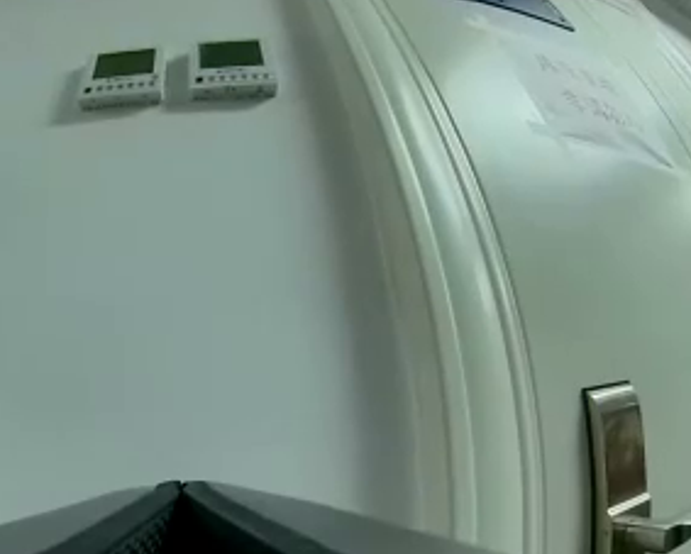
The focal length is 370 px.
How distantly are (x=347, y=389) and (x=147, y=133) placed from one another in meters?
0.281

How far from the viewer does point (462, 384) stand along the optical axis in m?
0.253

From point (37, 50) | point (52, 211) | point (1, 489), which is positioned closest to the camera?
point (1, 489)

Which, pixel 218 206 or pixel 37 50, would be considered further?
pixel 37 50

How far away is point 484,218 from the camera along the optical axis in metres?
0.369

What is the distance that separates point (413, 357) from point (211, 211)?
0.189 meters

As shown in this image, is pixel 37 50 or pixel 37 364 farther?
pixel 37 50

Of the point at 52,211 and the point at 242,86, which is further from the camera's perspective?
the point at 242,86

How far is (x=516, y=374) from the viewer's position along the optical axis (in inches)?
12.33

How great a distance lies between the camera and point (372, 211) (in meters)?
0.328

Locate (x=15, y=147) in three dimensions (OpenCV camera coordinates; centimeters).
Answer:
(-30.1, -13.7, 24.8)

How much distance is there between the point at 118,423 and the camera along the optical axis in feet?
0.646

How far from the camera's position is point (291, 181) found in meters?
0.317

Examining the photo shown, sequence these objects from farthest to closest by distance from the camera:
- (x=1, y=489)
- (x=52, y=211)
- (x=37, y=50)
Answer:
(x=37, y=50), (x=52, y=211), (x=1, y=489)

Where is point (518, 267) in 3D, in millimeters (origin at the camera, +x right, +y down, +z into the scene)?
(160, -9, 361)

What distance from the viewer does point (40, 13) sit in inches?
13.41

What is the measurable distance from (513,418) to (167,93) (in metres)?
0.424

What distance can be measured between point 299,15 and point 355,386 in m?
0.453

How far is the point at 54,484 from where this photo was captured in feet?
0.542

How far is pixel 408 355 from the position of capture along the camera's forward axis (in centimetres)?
28.0

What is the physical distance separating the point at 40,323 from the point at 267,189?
0.703 ft

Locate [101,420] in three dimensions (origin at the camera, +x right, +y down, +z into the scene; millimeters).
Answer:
(-152, 98, 193)

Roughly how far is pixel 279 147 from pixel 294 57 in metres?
0.146
